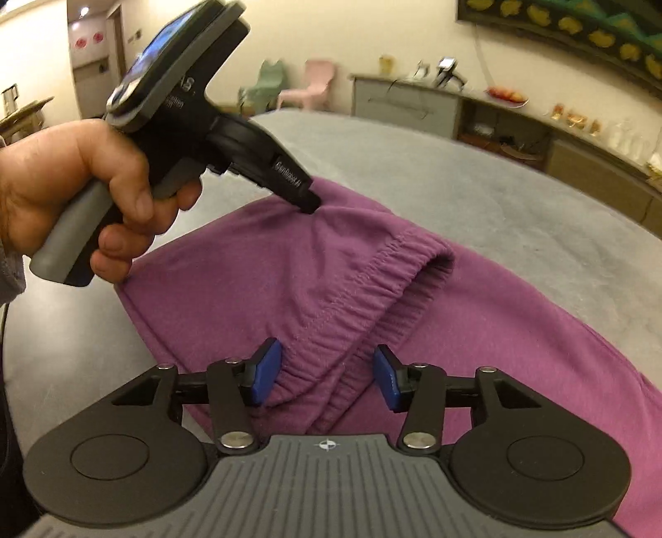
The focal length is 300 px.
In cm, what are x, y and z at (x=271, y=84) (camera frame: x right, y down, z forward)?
(-41.4, -148.8, 205.5)

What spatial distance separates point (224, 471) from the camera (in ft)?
0.16

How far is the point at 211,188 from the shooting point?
0.36 meters

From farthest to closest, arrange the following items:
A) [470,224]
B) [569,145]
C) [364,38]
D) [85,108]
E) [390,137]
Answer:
[85,108] > [364,38] > [569,145] > [390,137] > [470,224]

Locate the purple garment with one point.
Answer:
(257, 282)

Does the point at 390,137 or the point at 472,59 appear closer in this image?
the point at 390,137

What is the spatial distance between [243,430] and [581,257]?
0.35 m

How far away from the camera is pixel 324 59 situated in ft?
5.99

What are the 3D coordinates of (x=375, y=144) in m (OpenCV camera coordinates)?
(0.081, -0.212, 0.461)

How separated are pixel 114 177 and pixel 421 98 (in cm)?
157.1

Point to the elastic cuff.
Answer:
(393, 269)

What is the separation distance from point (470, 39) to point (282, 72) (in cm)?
143.7

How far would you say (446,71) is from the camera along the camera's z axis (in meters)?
1.23

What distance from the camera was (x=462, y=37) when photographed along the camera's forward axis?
3.981ft

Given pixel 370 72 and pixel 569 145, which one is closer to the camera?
pixel 569 145

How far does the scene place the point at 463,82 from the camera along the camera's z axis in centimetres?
126.1

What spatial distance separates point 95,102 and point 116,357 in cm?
527.4

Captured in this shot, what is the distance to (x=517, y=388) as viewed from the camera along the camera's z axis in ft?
0.24

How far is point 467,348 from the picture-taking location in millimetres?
144
